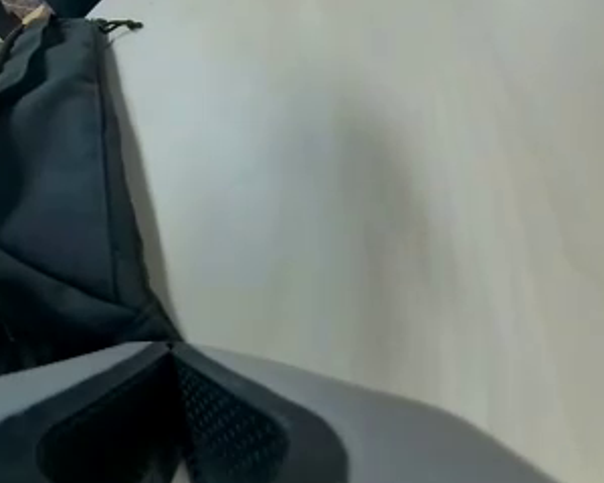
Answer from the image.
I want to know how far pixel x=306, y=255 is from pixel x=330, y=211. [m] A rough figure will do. Approximately 0.02 meters.
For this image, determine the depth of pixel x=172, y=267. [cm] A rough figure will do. Its depth is about 13 centimeters.
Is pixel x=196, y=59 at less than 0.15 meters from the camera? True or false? false
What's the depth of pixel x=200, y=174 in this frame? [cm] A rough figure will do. It's roughly 15 centimeters from the lens.
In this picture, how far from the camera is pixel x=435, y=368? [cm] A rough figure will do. About 11 centimeters from the camera.
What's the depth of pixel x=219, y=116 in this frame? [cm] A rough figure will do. Somewhere near 16 centimeters.
